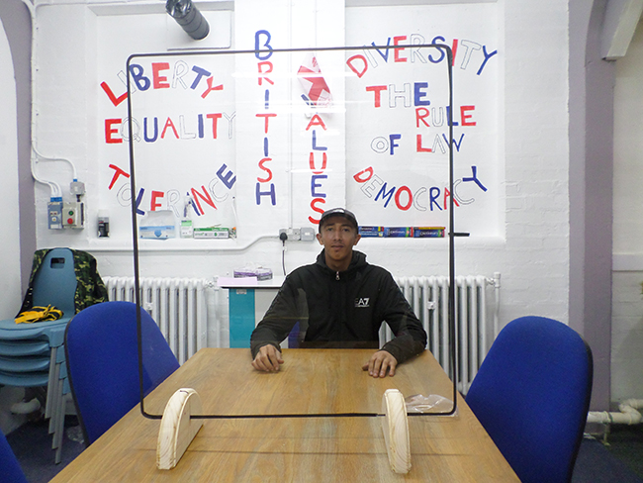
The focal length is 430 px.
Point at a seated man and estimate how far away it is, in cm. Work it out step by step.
Pixel: (339, 305)
Edges: (272, 303), (411, 309)
Size in the image = √((411 - 272)² + (309 - 303)²) = 139 px
Actual size ≈ 62.5 cm
Distance = focal length · actual size / size in the image = 430 · 62.5 / 139 = 193.3 cm
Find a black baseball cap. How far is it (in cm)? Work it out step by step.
Pixel: (338, 214)
Edges: (321, 216), (354, 216)
Size in the image = 354 - 321 = 33 px
Actual size ≈ 14.7 cm
Distance = focal length · actual size / size in the image = 430 · 14.7 / 33 = 191.5 cm
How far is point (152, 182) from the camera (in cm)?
191.0
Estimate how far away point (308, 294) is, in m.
1.932
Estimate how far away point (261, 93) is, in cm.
189.6
